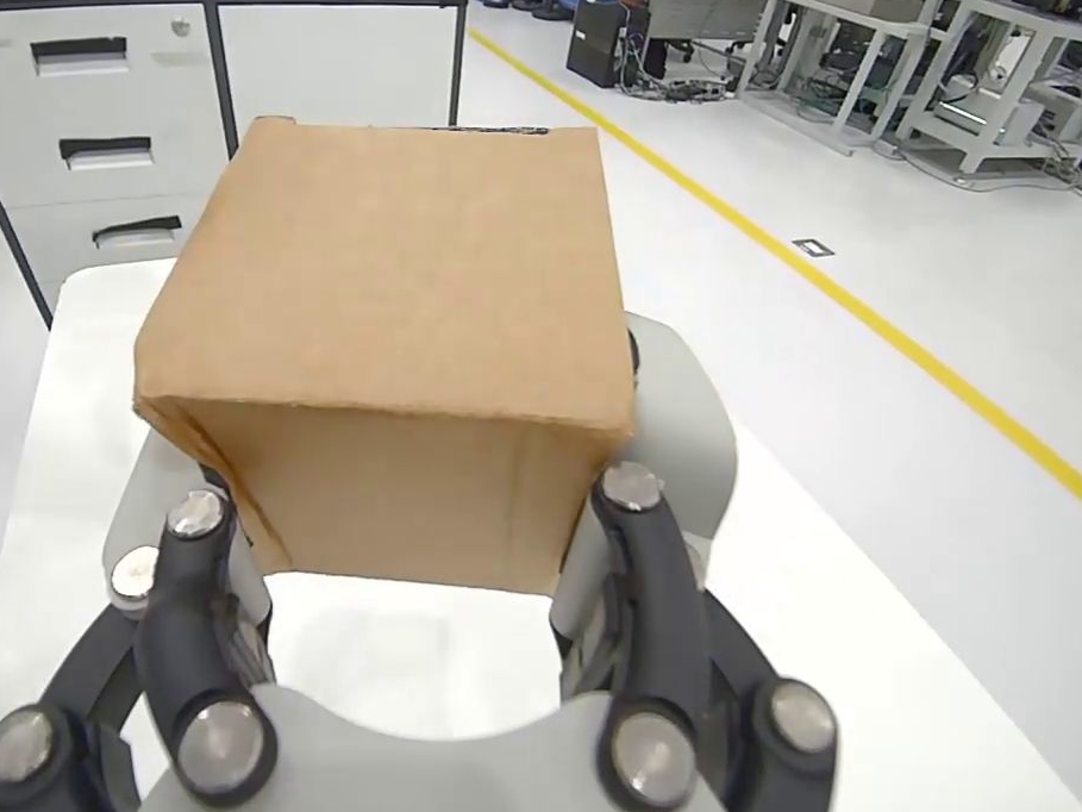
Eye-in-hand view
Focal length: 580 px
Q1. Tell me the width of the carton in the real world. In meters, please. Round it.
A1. 0.08 meters

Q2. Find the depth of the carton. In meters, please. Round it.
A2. 0.10 meters

